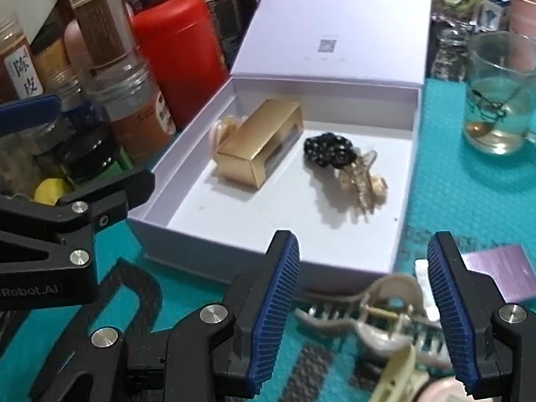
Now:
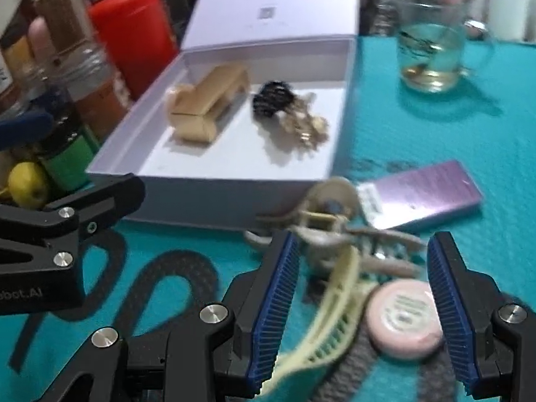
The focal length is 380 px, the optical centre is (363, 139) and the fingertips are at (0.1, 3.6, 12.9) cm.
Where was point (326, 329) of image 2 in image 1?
out of view
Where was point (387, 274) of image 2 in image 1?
[438, 367]
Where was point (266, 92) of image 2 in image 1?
[324, 147]
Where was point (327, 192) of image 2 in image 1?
[390, 287]
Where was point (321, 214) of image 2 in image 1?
[382, 310]
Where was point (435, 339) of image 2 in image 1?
out of view
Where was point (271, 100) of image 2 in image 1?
[329, 157]
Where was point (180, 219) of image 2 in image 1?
[220, 274]
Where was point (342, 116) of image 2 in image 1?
[405, 183]
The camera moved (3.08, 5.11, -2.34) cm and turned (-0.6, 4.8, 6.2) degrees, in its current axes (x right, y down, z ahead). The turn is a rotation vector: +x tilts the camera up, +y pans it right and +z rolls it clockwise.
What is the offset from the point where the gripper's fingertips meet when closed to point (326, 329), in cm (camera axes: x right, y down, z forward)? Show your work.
In image 1: out of view, so can't triangulate
Estimated depth: about 20.2 cm
Right of the camera: about -2.1 cm
Down from the camera: about 11.1 cm
From the fingertips = (right, down, depth) - fingertips = (-2.1, 11.1, 20.2) - (0.1, 3.6, 12.9) = (-2.2, 7.5, 7.3) cm
Between the fingers? no
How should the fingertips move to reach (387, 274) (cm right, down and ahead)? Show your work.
In image 1: (438, 367)
Lens distortion: too large to triangulate
Estimated depth: about 23.6 cm
Right of the camera: about 1.6 cm
Down from the camera: about 8.8 cm
From the fingertips = (right, down, depth) - fingertips = (1.6, 8.8, 23.6) - (0.1, 3.6, 12.9) = (1.5, 5.2, 10.7) cm
Between the fingers? no
